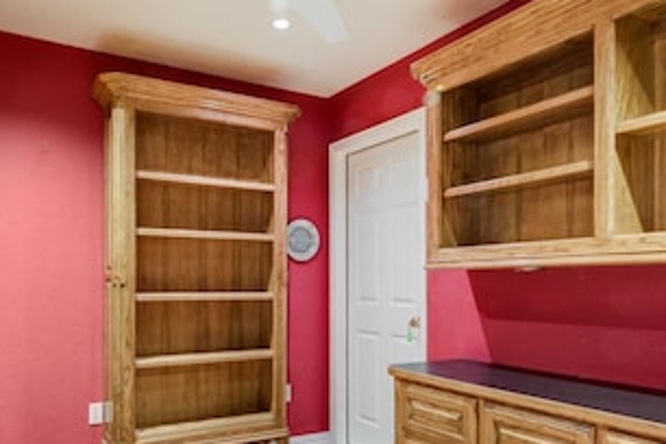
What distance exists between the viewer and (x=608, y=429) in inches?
72.4

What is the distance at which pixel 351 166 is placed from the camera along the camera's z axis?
426 centimetres

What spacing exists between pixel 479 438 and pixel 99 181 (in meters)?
2.58

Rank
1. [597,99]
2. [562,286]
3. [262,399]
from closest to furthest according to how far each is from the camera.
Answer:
[597,99], [562,286], [262,399]

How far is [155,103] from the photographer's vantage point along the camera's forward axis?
11.1 ft

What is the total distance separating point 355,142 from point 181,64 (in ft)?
4.11

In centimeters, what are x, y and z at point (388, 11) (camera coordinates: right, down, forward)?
(27, -105, 313)

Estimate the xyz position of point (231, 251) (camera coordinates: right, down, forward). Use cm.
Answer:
(-70, 22, 389)

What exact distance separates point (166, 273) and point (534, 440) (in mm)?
2436

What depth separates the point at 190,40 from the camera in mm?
3411

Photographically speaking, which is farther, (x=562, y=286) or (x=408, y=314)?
(x=408, y=314)

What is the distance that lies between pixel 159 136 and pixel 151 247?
2.32ft

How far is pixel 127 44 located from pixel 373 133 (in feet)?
5.27

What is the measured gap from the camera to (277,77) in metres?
4.05

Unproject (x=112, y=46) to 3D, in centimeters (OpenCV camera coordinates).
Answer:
(-131, -101, 348)

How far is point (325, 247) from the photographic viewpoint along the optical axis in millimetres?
4336

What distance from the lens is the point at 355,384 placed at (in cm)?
405

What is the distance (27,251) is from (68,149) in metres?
0.64

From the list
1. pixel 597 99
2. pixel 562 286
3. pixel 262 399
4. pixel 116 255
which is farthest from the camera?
pixel 262 399

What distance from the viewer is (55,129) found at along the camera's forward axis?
336 cm

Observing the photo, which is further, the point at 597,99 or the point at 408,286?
the point at 408,286

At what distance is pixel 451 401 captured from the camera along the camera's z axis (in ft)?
7.87
